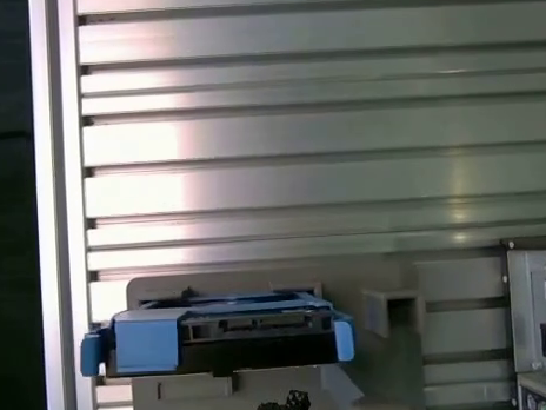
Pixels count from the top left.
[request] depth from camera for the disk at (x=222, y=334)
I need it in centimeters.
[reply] I'd say 19.5 cm.
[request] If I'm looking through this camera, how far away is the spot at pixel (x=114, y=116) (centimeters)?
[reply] Estimated at 35.8 cm.
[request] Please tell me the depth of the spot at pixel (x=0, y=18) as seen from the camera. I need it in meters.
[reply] About 1.127 m from the camera.
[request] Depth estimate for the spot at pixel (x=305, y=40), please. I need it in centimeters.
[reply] Maybe 37.2 cm.
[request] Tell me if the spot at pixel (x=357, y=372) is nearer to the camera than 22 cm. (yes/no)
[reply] no
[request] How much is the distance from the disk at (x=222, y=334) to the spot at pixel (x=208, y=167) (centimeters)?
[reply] Straight line: 18.4 cm.
